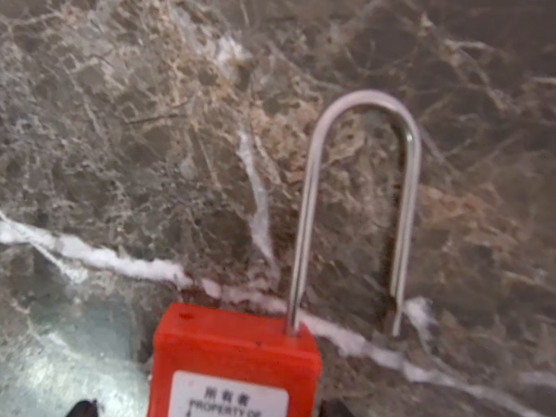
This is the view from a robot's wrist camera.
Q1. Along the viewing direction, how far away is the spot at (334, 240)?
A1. 11.0 centimeters

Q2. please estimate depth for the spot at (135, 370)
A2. 10.9 centimeters

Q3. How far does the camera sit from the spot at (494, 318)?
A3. 11.6 centimeters

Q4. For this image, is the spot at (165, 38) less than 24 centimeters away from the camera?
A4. yep

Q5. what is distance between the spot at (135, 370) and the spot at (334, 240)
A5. 6.6 centimeters

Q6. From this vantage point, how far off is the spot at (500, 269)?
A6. 11.5 centimeters

